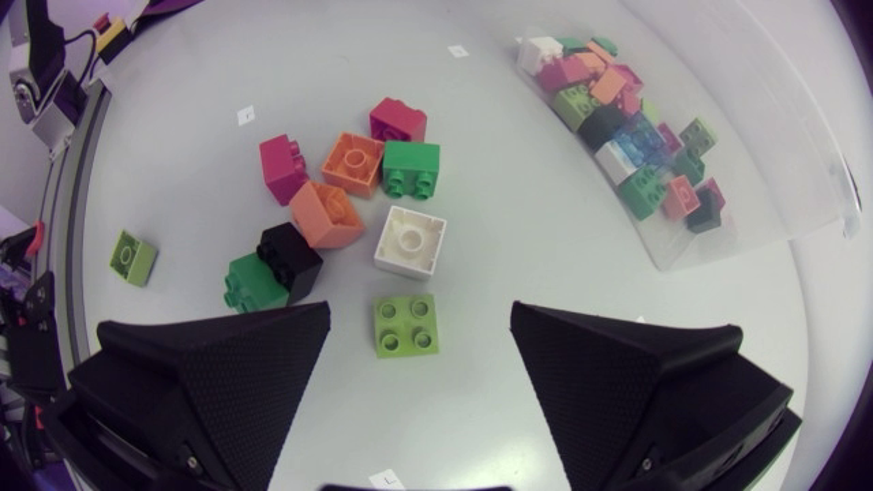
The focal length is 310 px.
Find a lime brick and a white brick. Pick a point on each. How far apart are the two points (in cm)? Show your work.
Lime brick: pixel (407, 325), depth ~ 15.0 cm
White brick: pixel (412, 242), depth ~ 17.1 cm
Offset in the image plane ~ 4.1 cm
Depth offset = 17.1 - 15.0 = 2.1 cm
Straight-line distance = sqrt(offset in the image plane**2 + depth offset**2) = sqrt(4.1**2 + 2.1**2) = 4.6 cm
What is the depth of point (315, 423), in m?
0.143
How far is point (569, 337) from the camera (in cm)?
6.7
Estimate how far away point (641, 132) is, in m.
0.161
